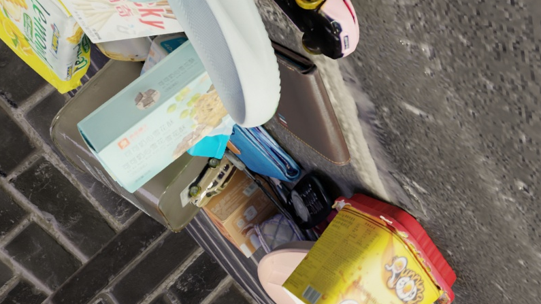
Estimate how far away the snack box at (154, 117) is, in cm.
59.9
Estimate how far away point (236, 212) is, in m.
0.931
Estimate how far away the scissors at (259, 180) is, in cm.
86.9
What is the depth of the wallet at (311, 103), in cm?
56.1
